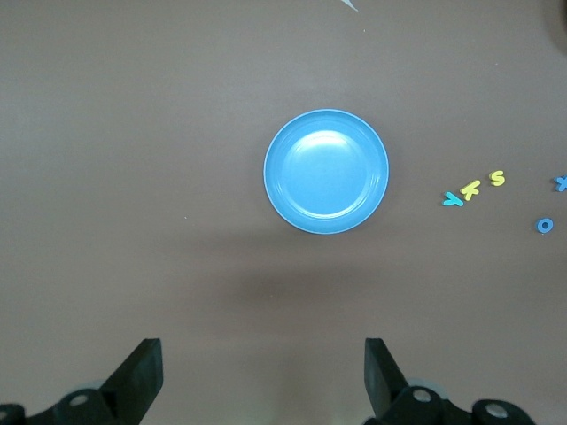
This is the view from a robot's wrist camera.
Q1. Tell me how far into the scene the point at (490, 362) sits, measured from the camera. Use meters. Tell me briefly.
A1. Along the camera's viewing axis, the point at (490, 362) is 0.620 meters out.

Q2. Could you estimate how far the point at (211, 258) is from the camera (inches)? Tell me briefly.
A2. The distance between the lens and the point at (211, 258) is 23.5 inches.

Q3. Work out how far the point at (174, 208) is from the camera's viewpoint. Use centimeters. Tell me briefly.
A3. Seen from the camera, the point at (174, 208) lies at a depth of 58.3 centimeters.

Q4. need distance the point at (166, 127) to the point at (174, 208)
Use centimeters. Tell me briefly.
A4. Taking depth into account, the point at (166, 127) and the point at (174, 208) are 13.5 centimeters apart.

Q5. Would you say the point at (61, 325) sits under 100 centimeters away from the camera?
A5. yes

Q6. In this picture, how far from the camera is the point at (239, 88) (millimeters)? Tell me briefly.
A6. The range from the camera to the point at (239, 88) is 547 millimeters.

